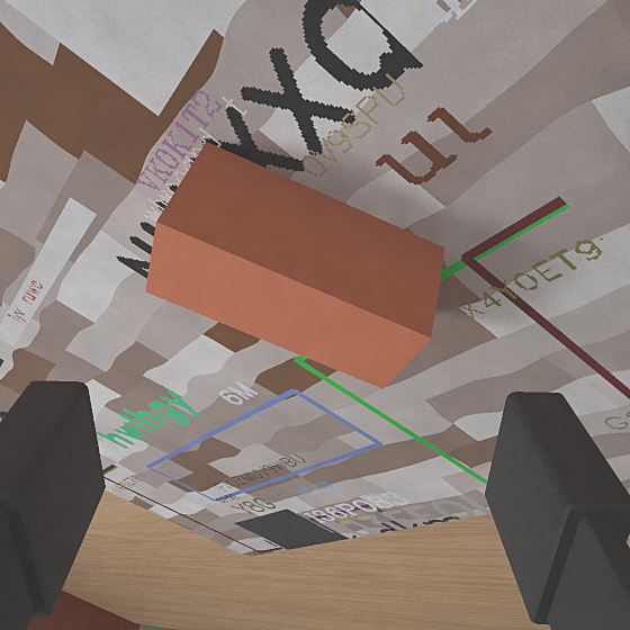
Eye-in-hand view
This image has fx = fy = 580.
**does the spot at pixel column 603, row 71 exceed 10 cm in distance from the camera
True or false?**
True

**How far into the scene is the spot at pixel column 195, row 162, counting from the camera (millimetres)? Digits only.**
174

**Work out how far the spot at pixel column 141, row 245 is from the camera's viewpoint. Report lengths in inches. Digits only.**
9.0

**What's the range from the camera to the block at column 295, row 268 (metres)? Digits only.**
0.164

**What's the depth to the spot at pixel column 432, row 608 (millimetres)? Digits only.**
518

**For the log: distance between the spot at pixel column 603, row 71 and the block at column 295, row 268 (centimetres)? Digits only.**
9.0

